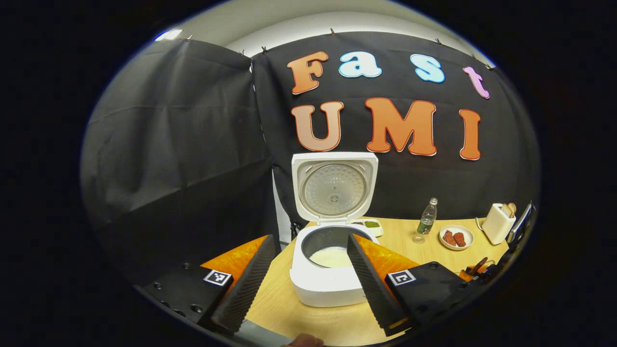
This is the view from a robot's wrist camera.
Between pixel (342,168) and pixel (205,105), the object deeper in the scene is pixel (205,105).
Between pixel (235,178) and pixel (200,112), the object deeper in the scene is pixel (235,178).
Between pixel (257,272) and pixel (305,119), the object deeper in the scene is pixel (305,119).
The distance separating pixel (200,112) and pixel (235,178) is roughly 438 millimetres.
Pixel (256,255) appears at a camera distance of 99 millimetres.
